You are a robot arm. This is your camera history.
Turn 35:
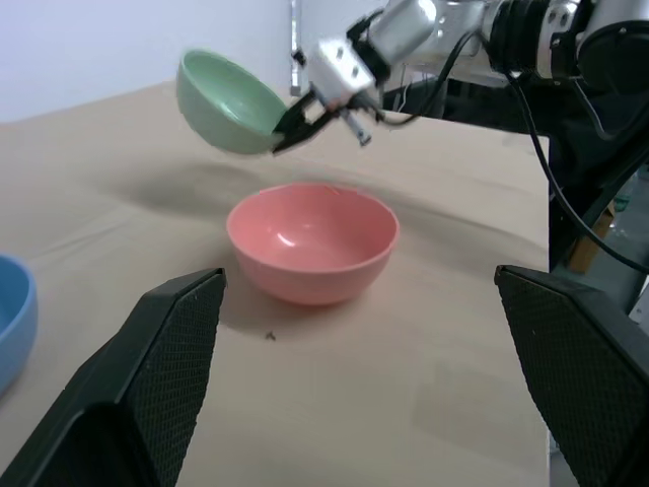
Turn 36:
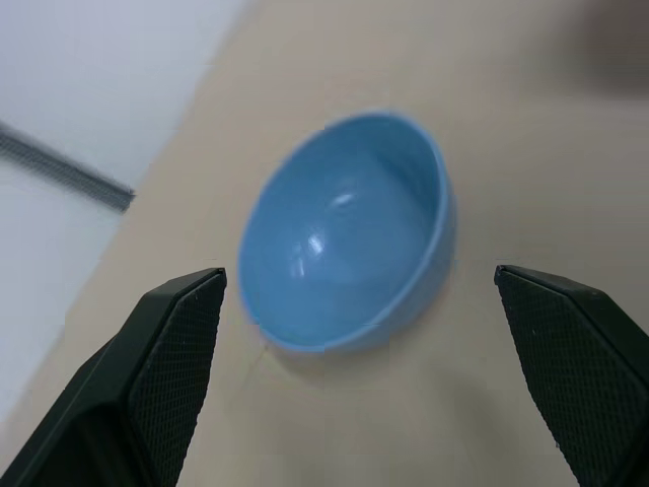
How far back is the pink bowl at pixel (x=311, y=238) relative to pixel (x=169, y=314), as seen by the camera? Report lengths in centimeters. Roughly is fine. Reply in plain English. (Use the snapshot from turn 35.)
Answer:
Subtracting the depth of pixel (x=169, y=314) from that of the pink bowl at pixel (x=311, y=238) gives 30 centimeters.
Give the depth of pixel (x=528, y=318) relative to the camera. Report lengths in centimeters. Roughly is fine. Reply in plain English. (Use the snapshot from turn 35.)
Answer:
From where the picture was taken, pixel (x=528, y=318) is about 9 centimeters away.
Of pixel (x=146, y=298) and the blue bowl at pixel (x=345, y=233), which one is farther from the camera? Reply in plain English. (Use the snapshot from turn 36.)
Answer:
Seen from the camera, of the blue bowl at pixel (x=345, y=233) and pixel (x=146, y=298) the further one is the blue bowl at pixel (x=345, y=233).
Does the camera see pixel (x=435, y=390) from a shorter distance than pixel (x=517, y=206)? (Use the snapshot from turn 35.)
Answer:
yes
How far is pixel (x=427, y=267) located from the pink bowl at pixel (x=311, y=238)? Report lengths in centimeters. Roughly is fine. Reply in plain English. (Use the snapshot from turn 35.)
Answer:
The real-world distance between pixel (x=427, y=267) and the pink bowl at pixel (x=311, y=238) is approximately 11 centimeters.
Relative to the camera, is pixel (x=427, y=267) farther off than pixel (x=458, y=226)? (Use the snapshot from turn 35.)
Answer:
no
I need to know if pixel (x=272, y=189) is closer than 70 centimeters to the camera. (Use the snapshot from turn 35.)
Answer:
yes
